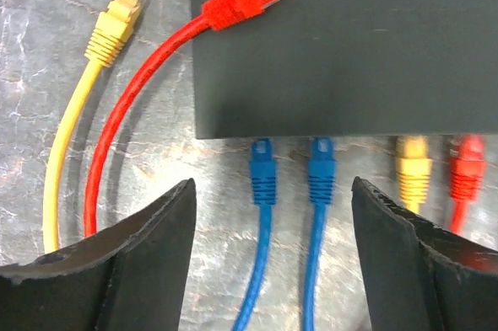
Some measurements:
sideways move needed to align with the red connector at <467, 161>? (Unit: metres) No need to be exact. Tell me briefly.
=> 0.09 m to the right, more or less.
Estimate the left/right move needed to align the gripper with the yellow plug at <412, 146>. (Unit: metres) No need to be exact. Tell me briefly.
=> Roughly 0.06 m to the right.
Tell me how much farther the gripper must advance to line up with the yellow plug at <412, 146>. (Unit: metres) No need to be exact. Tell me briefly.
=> 0.03 m forward.
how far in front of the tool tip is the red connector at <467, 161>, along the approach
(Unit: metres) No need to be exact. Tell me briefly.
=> 0.02 m in the pointing direction.
